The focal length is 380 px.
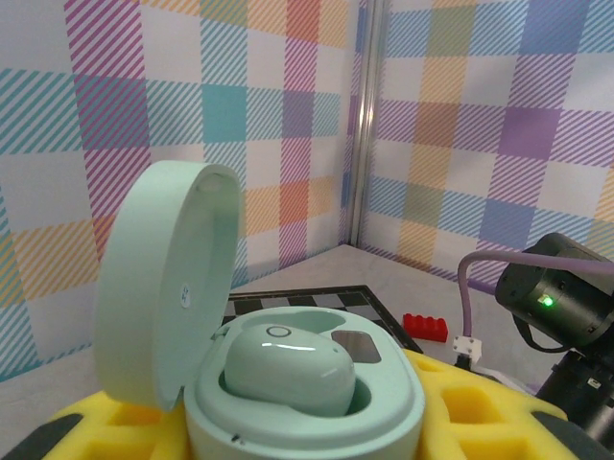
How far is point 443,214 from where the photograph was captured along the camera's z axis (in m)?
0.819

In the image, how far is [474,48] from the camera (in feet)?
2.336

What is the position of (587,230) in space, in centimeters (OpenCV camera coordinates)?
(50.1, -0.1, 65.3)

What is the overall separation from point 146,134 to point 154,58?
0.100m

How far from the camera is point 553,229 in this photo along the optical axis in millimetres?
688

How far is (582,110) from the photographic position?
0.624 m

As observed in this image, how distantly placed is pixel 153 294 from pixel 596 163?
783 millimetres

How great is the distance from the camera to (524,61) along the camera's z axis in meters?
0.664

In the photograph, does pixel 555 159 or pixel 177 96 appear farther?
pixel 555 159

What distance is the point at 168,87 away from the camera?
522 millimetres

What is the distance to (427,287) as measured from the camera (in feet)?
2.377

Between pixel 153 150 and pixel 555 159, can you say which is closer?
pixel 153 150

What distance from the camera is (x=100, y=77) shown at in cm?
45.4

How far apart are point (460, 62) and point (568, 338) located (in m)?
0.630

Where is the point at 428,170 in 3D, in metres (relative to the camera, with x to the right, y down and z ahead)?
(0.277, -0.134, 0.822)

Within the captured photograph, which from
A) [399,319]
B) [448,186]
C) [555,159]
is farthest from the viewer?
[448,186]
